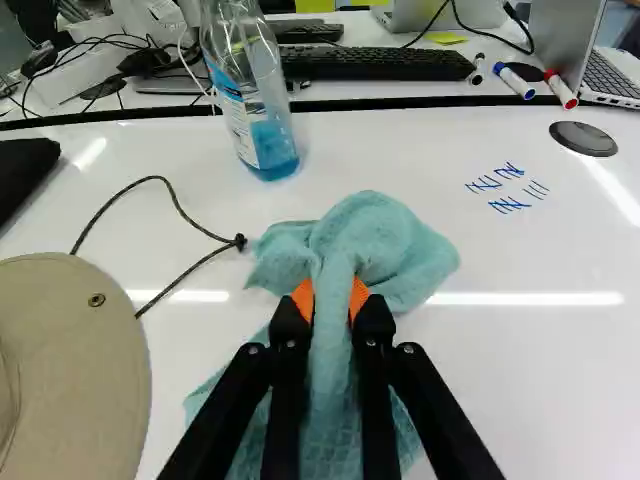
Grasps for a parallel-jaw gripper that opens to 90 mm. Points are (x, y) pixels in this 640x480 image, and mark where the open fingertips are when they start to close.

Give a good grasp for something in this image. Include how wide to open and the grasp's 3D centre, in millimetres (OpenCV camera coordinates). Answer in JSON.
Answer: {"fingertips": [[171, 221], [194, 205]], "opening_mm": 29, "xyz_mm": [-160, -40, 262]}

